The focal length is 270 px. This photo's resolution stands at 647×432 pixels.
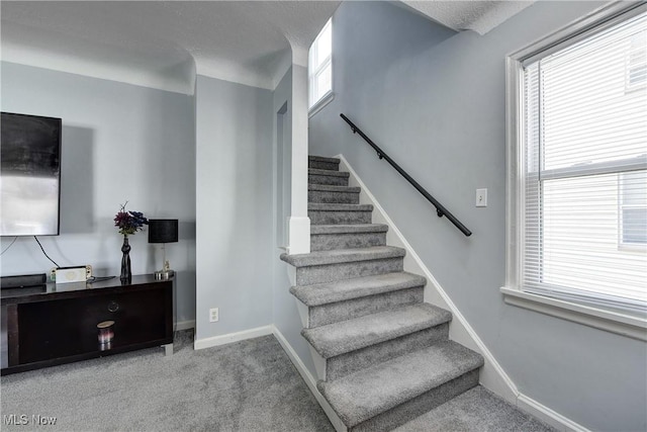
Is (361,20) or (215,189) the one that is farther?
(361,20)

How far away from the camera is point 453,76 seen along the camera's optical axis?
1938 mm

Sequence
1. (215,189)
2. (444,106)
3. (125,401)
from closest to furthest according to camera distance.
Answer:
1. (125,401)
2. (444,106)
3. (215,189)

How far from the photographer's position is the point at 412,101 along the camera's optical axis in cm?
232

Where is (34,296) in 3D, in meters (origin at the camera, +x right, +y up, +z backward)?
(-1.94, -0.54, -1.79)

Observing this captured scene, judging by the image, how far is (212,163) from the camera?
7.72 feet

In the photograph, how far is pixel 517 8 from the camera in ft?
5.01

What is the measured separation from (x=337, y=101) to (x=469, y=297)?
114 inches

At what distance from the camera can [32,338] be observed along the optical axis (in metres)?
1.89

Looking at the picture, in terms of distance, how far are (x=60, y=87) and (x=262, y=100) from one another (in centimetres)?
170

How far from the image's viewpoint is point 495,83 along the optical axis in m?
1.65

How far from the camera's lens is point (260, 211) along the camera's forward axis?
2.57 meters

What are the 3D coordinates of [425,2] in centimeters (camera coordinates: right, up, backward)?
(60, 126, -158)

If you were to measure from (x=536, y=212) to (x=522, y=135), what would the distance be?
450 millimetres

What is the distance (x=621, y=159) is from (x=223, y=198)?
8.37ft

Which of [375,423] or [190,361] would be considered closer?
[375,423]

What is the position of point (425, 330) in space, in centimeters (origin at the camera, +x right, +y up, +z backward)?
(69, -77, -181)

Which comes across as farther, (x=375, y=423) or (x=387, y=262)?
(x=387, y=262)

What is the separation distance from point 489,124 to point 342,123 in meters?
2.05

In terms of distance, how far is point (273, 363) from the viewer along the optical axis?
80.3 inches

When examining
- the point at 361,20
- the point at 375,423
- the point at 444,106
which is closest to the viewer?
the point at 375,423

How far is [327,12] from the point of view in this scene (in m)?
1.74

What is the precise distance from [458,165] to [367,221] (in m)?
1.08
